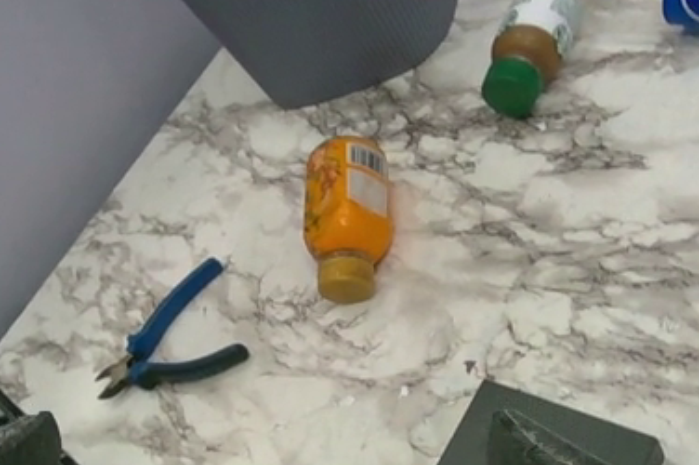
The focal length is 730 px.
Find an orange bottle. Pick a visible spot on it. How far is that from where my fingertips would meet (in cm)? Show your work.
Where the fingertips would meet: at (269, 430), depth ≈ 14.9 cm
Orange bottle: at (348, 216), depth ≈ 51.1 cm
Ahead = object depth - fingertip depth = 51.1 - 14.9 = 36.2 cm
Right of the fingertips ≈ 4.1 cm
Down from the fingertips ≈ -10.2 cm
Total distance = √(ahead² + right² + down²) = √(36.2² + 4.1² + (-10.2)²) = 37.8 cm
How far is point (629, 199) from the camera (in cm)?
45.7
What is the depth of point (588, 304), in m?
0.435
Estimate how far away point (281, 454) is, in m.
0.502
